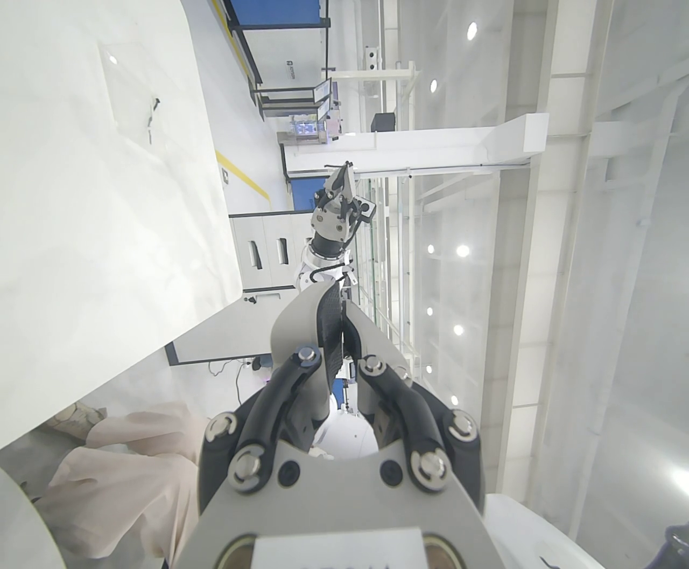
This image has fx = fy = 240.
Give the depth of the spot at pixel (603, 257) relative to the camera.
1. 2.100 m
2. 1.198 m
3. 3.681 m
1
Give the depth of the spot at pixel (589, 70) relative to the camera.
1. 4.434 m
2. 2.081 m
2
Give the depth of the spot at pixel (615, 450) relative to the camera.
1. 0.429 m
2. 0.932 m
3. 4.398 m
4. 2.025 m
4
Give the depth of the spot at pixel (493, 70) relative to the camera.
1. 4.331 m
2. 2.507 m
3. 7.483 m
2
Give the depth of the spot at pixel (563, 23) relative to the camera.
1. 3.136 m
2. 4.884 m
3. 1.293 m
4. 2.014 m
4
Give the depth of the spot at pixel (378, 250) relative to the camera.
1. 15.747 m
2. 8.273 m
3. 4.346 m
3
